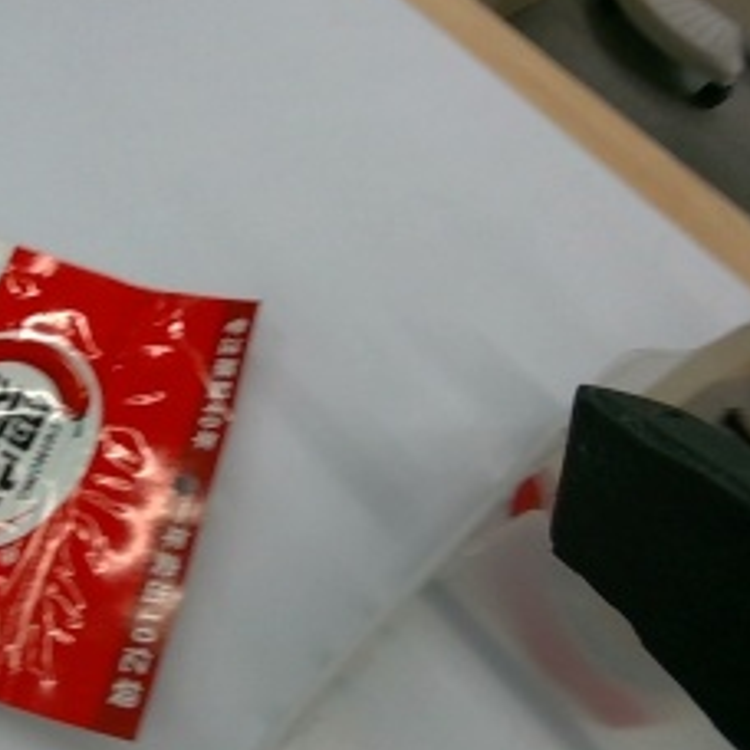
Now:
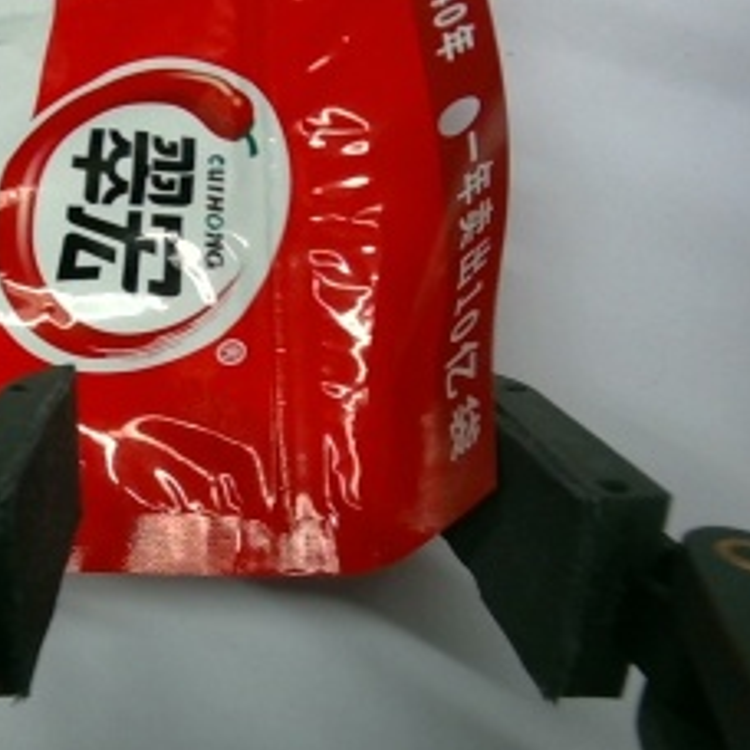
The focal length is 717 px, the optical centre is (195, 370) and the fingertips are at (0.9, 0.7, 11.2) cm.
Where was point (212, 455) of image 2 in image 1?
out of view
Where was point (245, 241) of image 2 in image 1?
[46, 490]
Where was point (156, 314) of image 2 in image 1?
out of view
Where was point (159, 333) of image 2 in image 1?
out of view
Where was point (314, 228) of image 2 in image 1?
[86, 503]
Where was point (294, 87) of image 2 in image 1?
[116, 405]
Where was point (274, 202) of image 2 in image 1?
[74, 473]
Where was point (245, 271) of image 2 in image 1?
[37, 509]
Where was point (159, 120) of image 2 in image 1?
[35, 382]
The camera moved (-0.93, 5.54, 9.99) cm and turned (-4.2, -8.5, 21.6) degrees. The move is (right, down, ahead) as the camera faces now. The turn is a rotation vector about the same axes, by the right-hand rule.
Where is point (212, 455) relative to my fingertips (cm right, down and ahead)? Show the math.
Same point in image 1: out of view, so can't triangulate
Depth: about 12.1 cm
Right of the camera = (x - centre x) * depth / focal length = (212 - 195) * 12.1 / 717 = 0.3 cm
Down from the camera = (y - centre y) * depth / focal length = (455 - 370) * 12.1 / 717 = 1.4 cm
Offset = (right, down, depth) - fingertips = (0.3, 1.4, 12.1) - (0.9, 0.7, 11.2) = (-0.6, 0.7, 0.9) cm
Would the fingertips close on that exact spot? maybe
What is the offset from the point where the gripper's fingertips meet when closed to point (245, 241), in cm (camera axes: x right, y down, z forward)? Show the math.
Same point in image 1: (46, 490)
Lens distortion: small
With the camera's turn undone = (46, 490) rotated by (4.2, 8.5, -21.6) degrees = (196, 462)
Disparity in y = 462 - 241 = 221 px
Pixels from centre = 462 - 370 = 92 px
Depth = (focal length * move down - pixels from centre * move ahead) / disparity = (717 * 5.54 - 92 * 9.99) / 221 = (3972.18 - 919.08) / 221 = 3053.1 / 221 = 13.8 cm
Right of the camera = (x - centre x) * depth / focal length = (245 - 195) * 13.8 / 717 = 1.0 cm
Down from the camera = (y - centre y) * depth / focal length = (241 - 370) * 13.8 / 717 = -2.5 cm
Offset = (right, down, depth) - fingertips = (1.0, -2.5, 13.8) - (0.9, 0.7, 11.2) = (0.1, -3.2, 2.6) cm
Would the fingertips close on that exact spot? no
